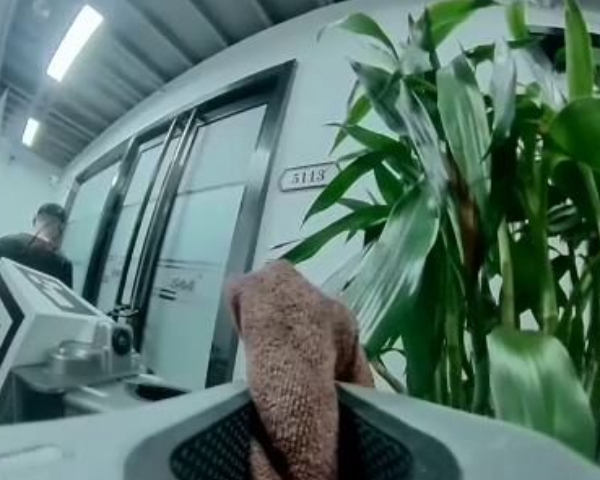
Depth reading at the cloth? Roughly 74 mm.
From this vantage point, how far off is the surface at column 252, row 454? Roughly 70 mm.
